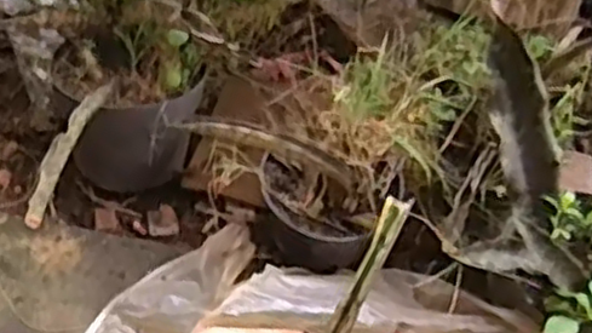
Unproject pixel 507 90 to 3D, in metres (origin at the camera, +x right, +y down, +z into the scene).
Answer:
(0.196, -0.071, 0.815)

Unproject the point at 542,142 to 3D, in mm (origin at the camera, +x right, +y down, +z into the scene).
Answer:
(229, -22, 816)

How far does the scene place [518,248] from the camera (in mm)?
807

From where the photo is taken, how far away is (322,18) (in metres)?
1.293

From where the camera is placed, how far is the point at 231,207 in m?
1.007

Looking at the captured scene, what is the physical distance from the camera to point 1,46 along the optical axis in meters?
1.197

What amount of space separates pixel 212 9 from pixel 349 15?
43.0cm

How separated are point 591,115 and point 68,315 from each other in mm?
582

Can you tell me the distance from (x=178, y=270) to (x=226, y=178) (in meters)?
0.121

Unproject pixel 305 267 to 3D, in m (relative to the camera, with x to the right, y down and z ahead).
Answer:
(0.010, 0.109, 0.907)

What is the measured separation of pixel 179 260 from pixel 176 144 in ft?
0.475

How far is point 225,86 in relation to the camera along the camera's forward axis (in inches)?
45.17

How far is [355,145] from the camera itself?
879 millimetres

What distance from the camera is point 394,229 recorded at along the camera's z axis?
38.3cm

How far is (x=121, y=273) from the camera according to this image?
90.4 centimetres

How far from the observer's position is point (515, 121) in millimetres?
818
